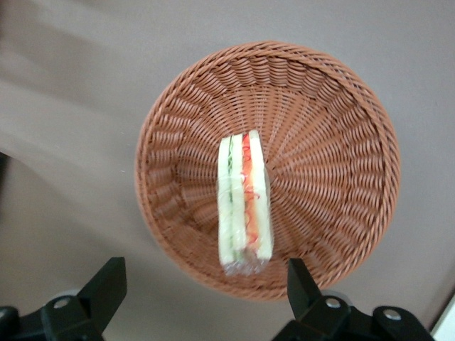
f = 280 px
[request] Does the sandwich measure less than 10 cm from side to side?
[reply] yes
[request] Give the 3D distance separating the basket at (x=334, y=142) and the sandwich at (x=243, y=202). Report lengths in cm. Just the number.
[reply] 14.1
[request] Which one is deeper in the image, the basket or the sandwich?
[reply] basket
